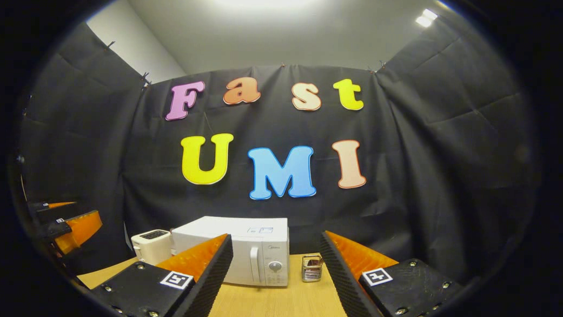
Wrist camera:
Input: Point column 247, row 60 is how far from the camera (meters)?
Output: That's 2.268 meters.
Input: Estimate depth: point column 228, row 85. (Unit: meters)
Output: Around 1.030 meters.
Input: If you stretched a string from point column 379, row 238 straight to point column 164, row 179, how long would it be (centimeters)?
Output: Estimated: 132.7 centimeters.
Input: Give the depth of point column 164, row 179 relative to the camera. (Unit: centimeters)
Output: Depth: 86.2 centimeters.
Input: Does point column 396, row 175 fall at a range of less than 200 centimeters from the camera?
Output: Yep
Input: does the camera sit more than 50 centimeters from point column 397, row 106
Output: Yep
